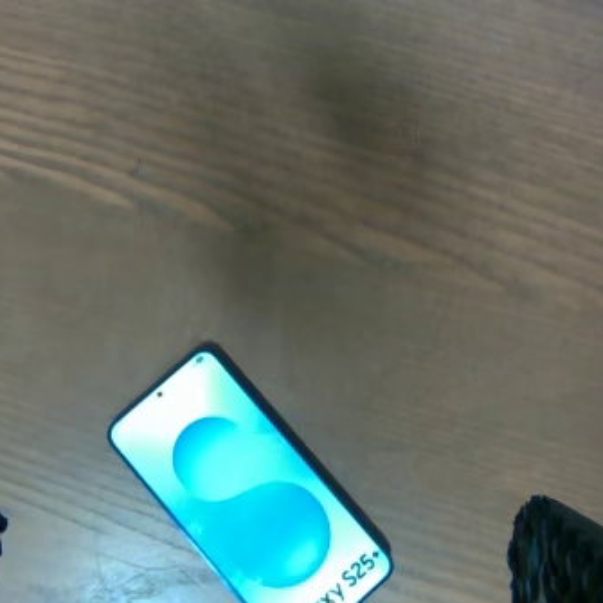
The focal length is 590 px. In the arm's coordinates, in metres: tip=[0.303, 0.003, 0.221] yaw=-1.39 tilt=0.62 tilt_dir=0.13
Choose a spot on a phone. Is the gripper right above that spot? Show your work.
Phone: pixel (281, 533)
Where the gripper would land: (235, 456)
Offset right in the picture ≈ 0.025 m
Offset up in the picture ≈ -0.039 m
Picture right, in the arm's axes = (cos(yaw), sin(yaw)) = (cos(-1.39), sin(-1.39)) = (0.180, -0.984)
Picture up, in the arm's axes = (-sin(yaw), cos(yaw)) = (0.984, 0.180)
Move = offset right · picture right + offset up · picture up = 0.025 · (0.180, -0.984) + (-0.039) · (0.984, 0.180) = (-0.034, -0.032) m
Target = tip + move = (0.303, 0.003) + (-0.034, -0.032) = (0.269, -0.029) m
Length of the move = √((-0.034)² + (-0.032)²) = 0.047 m
Lined up (within 0.02 m)? 0.047 ≥ 0.02, so no
